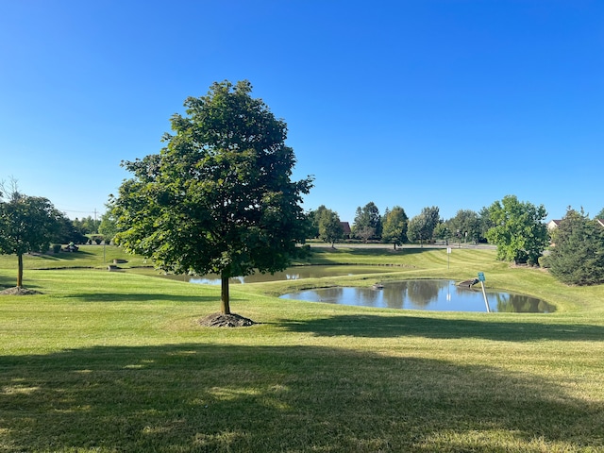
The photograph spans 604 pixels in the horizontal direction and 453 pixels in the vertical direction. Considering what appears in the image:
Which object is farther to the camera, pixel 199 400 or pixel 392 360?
pixel 392 360

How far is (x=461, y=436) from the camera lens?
163 inches

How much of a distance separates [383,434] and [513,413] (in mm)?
1835

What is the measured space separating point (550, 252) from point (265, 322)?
34598 millimetres

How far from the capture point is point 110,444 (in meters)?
3.92

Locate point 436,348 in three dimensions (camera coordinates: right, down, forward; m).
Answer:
(3.07, 2.79, 8.74)

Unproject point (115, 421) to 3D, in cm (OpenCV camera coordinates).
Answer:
(-216, 226, 443)

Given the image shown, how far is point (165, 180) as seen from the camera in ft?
36.4

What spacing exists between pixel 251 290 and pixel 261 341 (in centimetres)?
1847

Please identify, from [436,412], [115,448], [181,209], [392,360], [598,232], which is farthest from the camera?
[598,232]

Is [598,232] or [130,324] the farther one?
[598,232]

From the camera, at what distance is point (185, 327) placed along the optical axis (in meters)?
11.3

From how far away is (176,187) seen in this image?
1079 cm

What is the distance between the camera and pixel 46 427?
4.25m

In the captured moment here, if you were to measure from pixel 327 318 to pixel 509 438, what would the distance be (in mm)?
10173

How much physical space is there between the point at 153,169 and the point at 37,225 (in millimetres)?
10434

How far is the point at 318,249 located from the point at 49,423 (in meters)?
69.6

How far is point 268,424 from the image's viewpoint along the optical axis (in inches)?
172

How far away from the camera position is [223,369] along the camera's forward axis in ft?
21.5

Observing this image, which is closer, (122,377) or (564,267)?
(122,377)

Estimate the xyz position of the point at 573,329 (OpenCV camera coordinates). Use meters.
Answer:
(8.88, 3.38, 12.52)

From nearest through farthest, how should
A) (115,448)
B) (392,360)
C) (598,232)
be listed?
(115,448), (392,360), (598,232)

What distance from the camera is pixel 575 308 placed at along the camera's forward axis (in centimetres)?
2461
